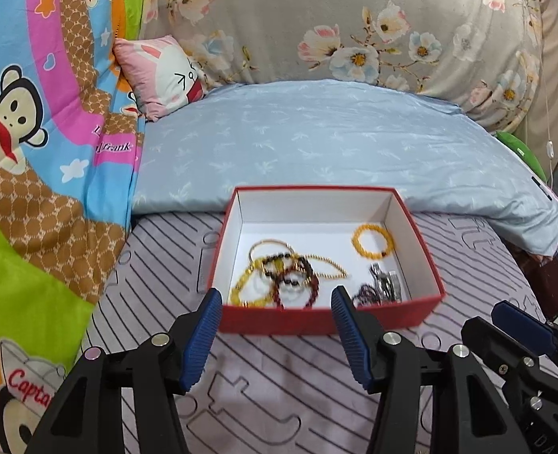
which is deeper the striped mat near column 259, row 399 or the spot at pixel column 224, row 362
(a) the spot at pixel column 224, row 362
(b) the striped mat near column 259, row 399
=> a
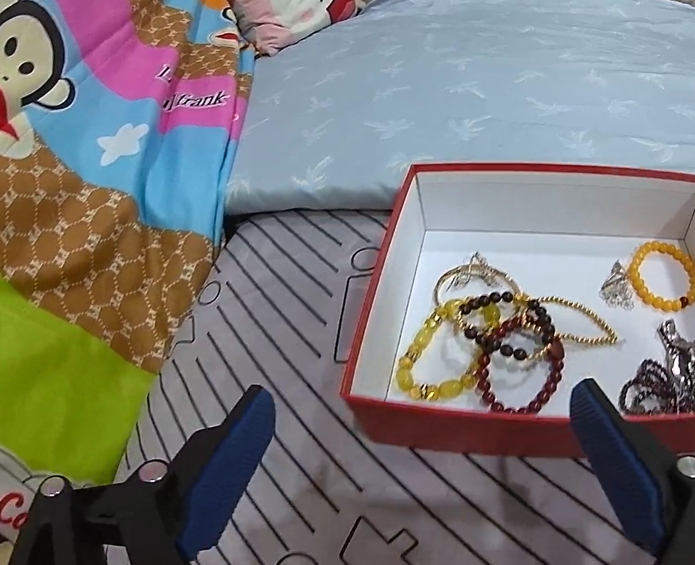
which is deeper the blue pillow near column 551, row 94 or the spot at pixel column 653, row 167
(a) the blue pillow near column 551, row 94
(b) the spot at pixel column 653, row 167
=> a
